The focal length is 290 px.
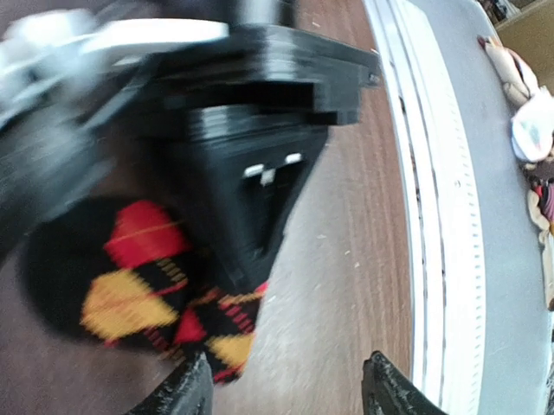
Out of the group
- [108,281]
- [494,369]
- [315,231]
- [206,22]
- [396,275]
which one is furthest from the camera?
[494,369]

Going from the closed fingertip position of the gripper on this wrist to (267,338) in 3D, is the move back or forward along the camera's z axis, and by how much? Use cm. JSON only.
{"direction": "forward", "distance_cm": 6.3}

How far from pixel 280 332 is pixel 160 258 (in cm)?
8.0

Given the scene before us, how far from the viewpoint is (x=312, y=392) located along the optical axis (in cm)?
16.2

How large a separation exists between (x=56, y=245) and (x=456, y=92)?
0.423 metres

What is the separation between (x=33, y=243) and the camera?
0.105 metres

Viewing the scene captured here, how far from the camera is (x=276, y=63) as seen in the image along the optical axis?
6.0 cm

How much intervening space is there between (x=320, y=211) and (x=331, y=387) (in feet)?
0.386

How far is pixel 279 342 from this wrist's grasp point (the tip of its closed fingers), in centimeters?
6.9

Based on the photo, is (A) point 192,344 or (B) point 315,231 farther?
(B) point 315,231

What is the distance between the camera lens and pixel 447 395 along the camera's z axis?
0.216 m

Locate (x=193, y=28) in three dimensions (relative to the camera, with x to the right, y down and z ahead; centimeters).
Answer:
(-2.5, -5.1, 6.5)

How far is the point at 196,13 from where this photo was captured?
72mm

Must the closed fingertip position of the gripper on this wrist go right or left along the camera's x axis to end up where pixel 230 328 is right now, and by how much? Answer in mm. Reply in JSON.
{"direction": "left", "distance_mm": 26}

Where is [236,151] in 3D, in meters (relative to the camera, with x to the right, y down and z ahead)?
(-0.015, -0.020, 0.088)

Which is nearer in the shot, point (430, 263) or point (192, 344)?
point (192, 344)

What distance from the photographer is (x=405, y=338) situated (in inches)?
7.97

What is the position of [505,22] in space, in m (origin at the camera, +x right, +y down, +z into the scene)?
(1.922, -1.681, 1.633)

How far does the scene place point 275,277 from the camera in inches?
6.48

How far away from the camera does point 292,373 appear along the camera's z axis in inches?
6.23

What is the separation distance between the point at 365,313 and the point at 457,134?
234 millimetres

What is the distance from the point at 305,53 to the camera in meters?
0.064

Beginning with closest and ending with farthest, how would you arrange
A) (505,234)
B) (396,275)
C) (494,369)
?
(396,275) < (494,369) < (505,234)

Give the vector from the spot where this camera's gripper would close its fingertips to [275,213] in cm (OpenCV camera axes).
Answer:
(-0.5, -5.4, 3.4)

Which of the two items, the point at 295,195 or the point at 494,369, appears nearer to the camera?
the point at 295,195

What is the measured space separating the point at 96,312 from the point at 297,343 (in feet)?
0.371

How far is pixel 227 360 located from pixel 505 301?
35.3 centimetres
